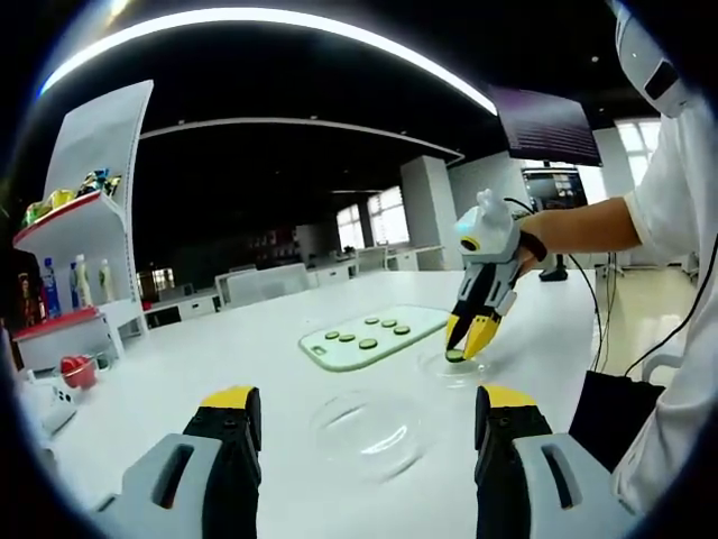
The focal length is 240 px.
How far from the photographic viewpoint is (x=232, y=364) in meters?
0.373

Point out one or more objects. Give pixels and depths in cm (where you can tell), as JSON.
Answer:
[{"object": "white shelf", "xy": [84, 225]}, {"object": "green slice", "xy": [454, 355], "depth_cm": 26.4}, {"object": "board", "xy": [370, 336], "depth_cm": 42.7}, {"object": "bench", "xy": [168, 382]}, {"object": "lid", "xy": [367, 430], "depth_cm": 19.0}]

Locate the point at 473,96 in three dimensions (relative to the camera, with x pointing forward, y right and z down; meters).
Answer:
(1.979, 1.258, -2.066)

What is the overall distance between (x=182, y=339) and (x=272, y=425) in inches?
23.04

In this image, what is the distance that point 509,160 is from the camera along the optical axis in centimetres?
381.7

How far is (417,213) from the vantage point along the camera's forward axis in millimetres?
4668

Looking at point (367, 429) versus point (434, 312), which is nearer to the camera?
point (367, 429)

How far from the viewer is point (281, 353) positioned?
415 mm

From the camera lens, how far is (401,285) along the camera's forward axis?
2.961 feet

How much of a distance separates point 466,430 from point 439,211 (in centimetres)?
462.0

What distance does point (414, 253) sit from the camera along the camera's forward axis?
3455mm

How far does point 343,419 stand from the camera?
0.695ft

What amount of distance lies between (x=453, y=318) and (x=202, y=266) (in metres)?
4.337

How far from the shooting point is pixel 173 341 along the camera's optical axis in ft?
1.755

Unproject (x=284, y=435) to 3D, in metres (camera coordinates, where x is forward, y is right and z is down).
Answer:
(0.189, -0.082, 0.163)

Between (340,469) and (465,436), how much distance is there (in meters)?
0.107

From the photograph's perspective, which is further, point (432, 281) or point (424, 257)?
point (424, 257)
